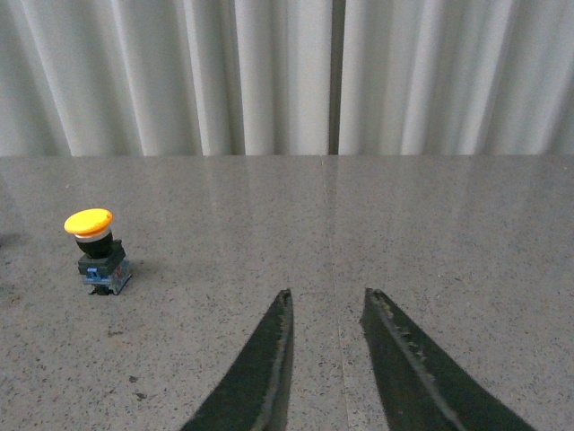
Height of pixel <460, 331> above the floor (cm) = 0
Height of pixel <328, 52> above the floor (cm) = 17
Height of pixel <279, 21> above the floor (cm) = 22
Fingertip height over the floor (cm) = 16
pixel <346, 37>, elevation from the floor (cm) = 19
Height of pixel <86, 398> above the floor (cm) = 0
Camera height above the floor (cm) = 23
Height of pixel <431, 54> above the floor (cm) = 17
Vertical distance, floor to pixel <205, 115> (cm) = 7
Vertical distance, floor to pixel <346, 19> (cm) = 22
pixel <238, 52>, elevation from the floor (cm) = 17
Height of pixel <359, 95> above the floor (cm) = 10
